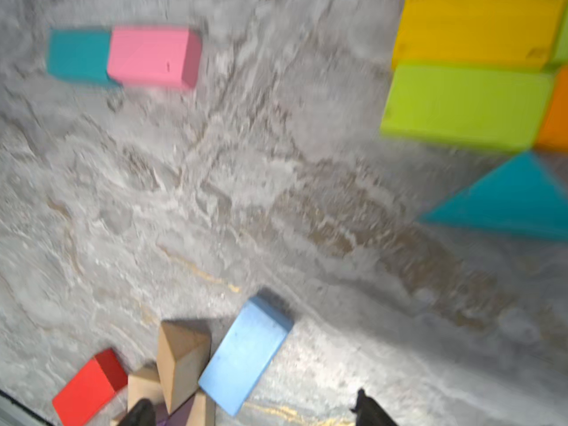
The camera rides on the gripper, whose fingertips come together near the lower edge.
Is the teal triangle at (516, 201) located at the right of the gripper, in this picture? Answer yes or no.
Yes.

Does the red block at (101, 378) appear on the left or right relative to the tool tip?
left

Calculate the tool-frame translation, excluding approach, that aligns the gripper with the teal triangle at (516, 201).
To center the teal triangle at (516, 201) on the tool axis, the gripper moves 4.0 in to the right and 2.0 in up.

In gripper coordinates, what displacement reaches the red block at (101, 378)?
In the gripper frame, the offset from the fingertips to the red block at (101, 378) is 4.4 in to the left, 3.2 in down and 3.3 in forward.

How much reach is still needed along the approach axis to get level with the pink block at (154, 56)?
6.1 in along the approach axis.

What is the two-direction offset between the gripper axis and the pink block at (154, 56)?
The alignment correction needed for the pink block at (154, 56) in gripper coordinates is 2.6 in to the left and 4.1 in up.

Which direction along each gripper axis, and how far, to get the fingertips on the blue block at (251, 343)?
Using the gripper's own axes, the move from the fingertips to the blue block at (251, 343) is 0.2 in to the left, 1.3 in down and 2.6 in forward.

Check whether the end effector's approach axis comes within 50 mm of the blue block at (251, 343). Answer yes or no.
Yes.

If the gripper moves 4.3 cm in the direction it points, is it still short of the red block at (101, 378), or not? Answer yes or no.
Yes.

